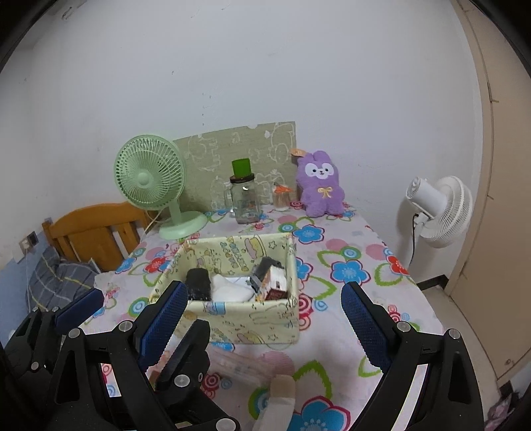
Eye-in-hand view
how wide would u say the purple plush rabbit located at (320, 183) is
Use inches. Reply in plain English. The width across the purple plush rabbit located at (320, 183) works out to 5.3 inches.
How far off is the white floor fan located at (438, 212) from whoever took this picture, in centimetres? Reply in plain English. The white floor fan located at (438, 212) has a depth from the camera of 53.1 centimetres.
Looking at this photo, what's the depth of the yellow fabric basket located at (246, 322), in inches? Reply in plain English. In this image, the depth of the yellow fabric basket located at (246, 322) is roughly 8.9 inches.
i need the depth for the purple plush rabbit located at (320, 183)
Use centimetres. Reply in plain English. The purple plush rabbit located at (320, 183) appears at a camera distance of 57.2 centimetres.
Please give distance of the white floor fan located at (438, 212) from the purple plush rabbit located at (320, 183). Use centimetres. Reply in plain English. The purple plush rabbit located at (320, 183) lies at a distance from the white floor fan located at (438, 212) of about 46.5 centimetres.
